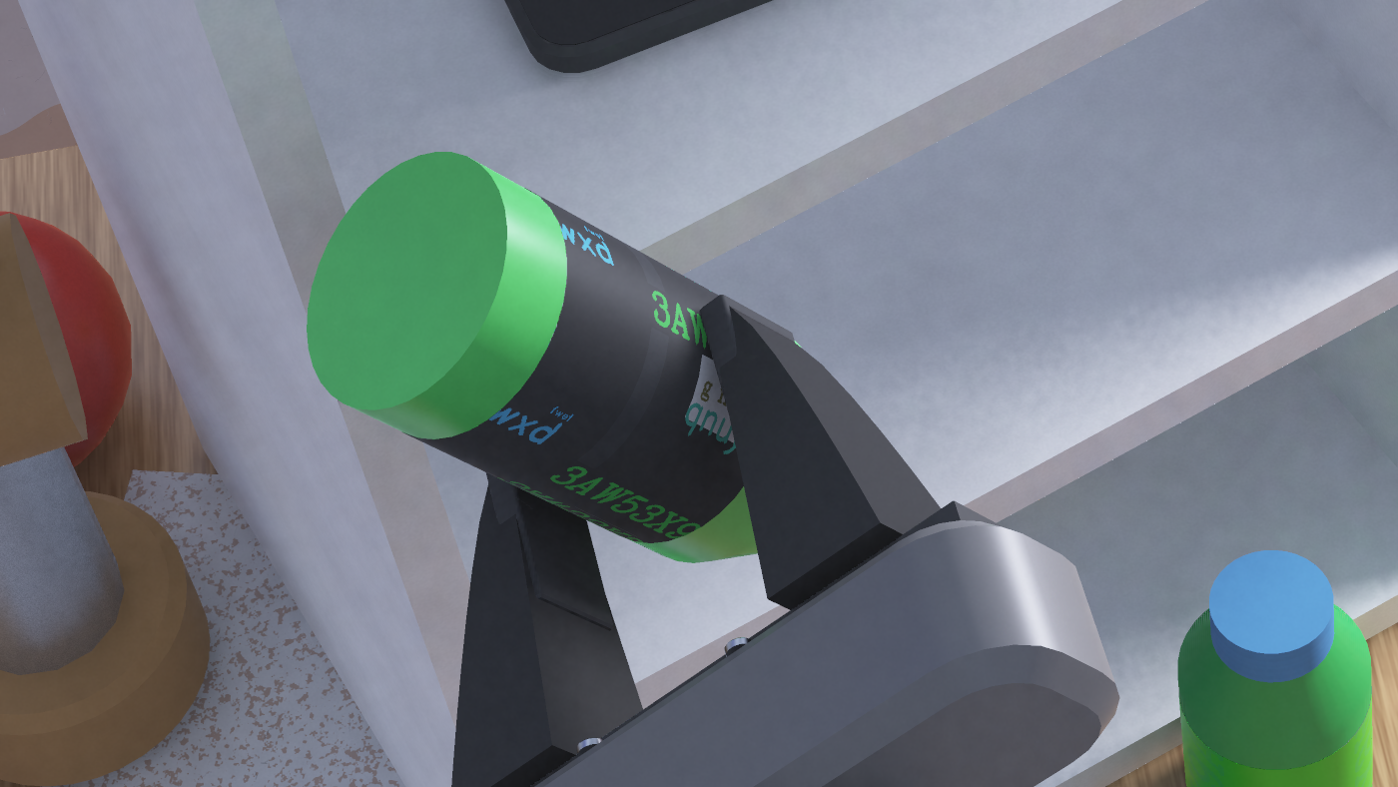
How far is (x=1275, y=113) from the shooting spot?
975 millimetres

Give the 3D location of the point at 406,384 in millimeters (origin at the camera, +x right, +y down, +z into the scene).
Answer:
(-49, -2, 666)

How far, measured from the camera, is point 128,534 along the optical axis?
1.097 m

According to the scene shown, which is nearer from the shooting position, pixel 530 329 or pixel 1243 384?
pixel 530 329

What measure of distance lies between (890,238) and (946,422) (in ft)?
0.191

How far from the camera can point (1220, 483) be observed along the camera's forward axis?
3.550 feet

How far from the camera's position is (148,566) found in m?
1.089

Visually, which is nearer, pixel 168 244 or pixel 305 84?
pixel 305 84

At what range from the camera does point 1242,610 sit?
0.960 m

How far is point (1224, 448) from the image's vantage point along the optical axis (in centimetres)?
108.9

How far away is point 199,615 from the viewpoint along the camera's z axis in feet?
3.608

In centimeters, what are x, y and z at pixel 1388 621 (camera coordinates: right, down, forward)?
(18.5, 6.1, 106.1)

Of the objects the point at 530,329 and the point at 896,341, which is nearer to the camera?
the point at 530,329

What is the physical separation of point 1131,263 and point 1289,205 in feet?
0.135

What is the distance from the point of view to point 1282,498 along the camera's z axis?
1076mm

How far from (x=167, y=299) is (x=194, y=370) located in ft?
0.114

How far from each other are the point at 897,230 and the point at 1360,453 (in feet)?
0.598

